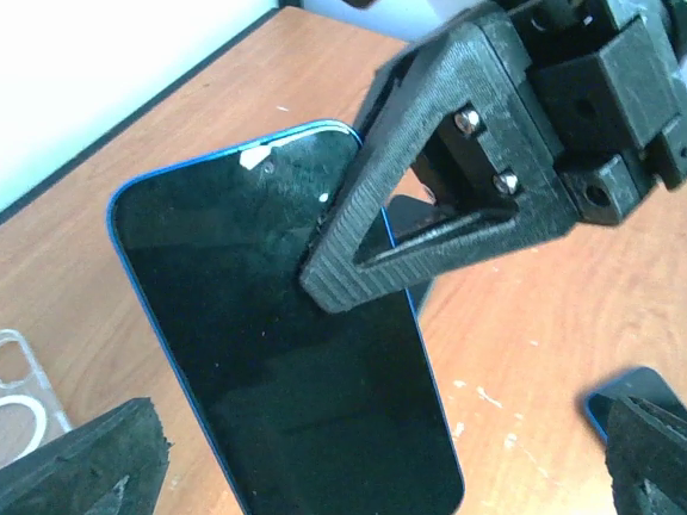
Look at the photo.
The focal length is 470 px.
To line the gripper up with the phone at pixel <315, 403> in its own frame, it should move 0.8 inches to the left and 1.1 inches down.
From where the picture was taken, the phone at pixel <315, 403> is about 5.6 inches away.
